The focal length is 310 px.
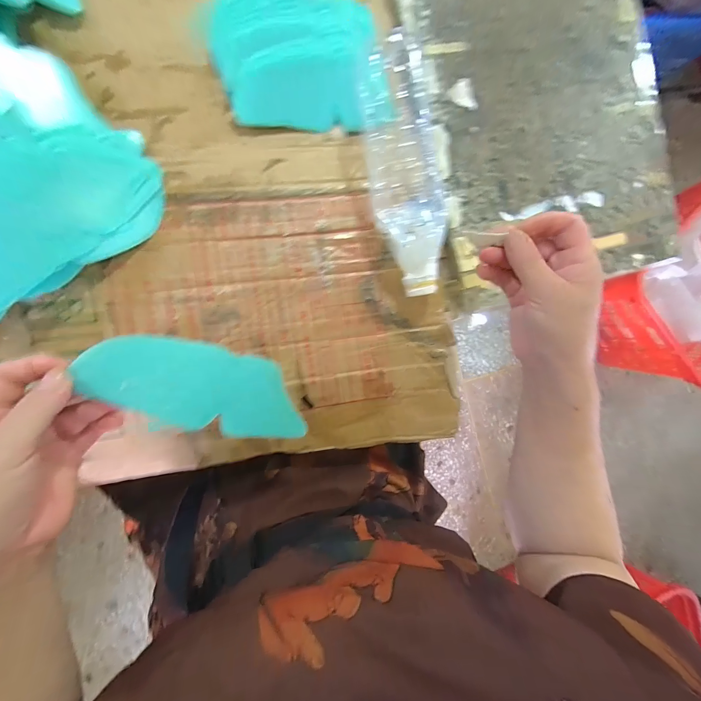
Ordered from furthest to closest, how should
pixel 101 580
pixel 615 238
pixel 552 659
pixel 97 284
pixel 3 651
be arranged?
pixel 101 580 → pixel 615 238 → pixel 97 284 → pixel 3 651 → pixel 552 659

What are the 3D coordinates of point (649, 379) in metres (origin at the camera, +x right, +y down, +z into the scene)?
(1.284, 0.125, 1.346)

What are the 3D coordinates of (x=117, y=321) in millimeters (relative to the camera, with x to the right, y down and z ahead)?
(-225, -28, 303)

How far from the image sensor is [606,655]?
0.514ft

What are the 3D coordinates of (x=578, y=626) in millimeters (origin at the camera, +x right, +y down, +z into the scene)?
(124, 149, 170)

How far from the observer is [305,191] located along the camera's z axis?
0.33 metres

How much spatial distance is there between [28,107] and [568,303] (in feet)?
1.51

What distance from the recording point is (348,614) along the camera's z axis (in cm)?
17.9

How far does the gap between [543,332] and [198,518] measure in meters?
0.41

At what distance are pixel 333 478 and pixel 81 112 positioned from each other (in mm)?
431

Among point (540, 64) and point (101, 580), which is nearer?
point (540, 64)

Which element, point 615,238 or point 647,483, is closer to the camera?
point 615,238

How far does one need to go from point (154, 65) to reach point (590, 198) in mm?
496

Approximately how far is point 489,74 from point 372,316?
0.30 metres

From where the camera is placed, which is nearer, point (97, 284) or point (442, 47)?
point (97, 284)

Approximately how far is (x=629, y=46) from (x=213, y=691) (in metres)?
0.71

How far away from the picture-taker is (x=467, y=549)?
1.127 feet

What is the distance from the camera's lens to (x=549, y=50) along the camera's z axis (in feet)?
1.19

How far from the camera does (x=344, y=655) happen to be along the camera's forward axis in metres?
0.16

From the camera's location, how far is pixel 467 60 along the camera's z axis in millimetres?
342

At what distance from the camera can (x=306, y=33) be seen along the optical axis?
0.31 meters

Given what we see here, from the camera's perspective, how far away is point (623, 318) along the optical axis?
3.395 feet

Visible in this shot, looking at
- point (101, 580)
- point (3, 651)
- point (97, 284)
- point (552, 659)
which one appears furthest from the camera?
point (101, 580)
